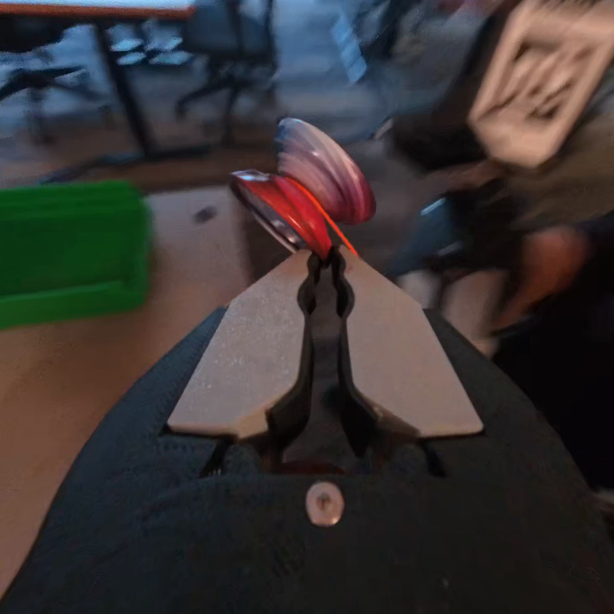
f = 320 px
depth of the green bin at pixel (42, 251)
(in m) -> 0.607 meters
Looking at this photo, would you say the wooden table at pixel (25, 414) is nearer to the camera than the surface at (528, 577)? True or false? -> false
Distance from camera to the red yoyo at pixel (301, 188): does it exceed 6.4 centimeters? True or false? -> true
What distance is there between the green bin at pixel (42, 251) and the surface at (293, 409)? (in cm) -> 72.2 centimeters
